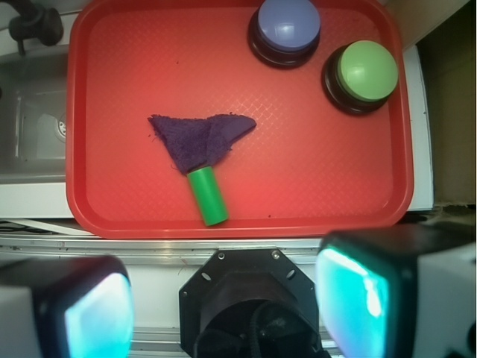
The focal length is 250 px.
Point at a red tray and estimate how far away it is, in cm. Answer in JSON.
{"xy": [328, 186], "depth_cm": 29.0}
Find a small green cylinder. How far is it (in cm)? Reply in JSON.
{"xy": [207, 197], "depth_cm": 26.4}
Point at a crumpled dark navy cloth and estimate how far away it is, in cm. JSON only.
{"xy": [201, 138], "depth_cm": 27.1}
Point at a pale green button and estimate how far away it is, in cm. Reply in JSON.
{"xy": [364, 71], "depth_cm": 26.5}
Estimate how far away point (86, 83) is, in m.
0.288
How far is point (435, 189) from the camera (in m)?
0.292
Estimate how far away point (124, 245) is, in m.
0.281
